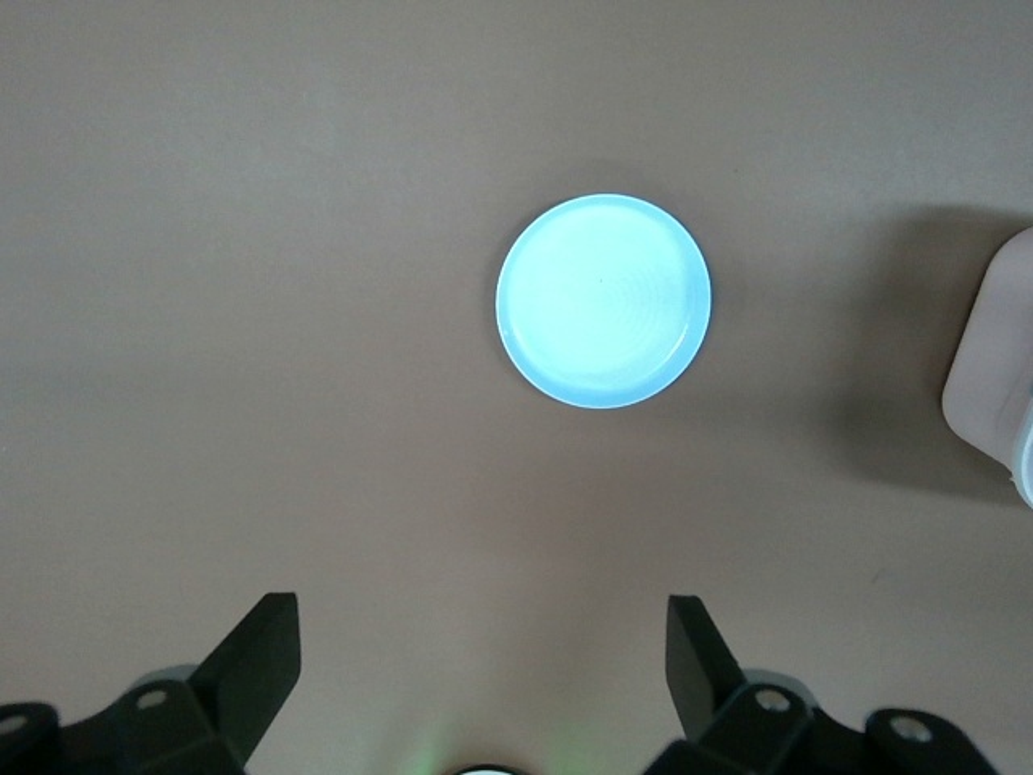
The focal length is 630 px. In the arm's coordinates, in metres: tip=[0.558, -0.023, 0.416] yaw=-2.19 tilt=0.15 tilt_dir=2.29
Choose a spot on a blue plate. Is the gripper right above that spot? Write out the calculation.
Blue plate: at (602, 301)
Spot straight below the gripper: (525, 358)
Gap right in the picture ≈ 0.069 m
Gap up in the picture ≈ 0.050 m
Picture right, in the arm's axes = (cos(yaw), sin(yaw)) = (cos(-2.19), sin(-2.19)) = (-0.580, -0.814)
Picture up, in the arm's axes = (-sin(yaw), cos(yaw)) = (0.814, -0.580)
Move = gap right × picture right + gap up × picture up = 0.069 × (-0.580, -0.814) + 0.050 × (0.814, -0.580) = (0.001, -0.085) m
Goal = tip + move = (0.558, -0.023) + (0.001, -0.085) = (0.559, -0.108) m
Distance to move = √(0.001² + (-0.085)²) = 0.085 m
Lined up (within 0.02 m)? 0.085 ≥ 0.02, so no
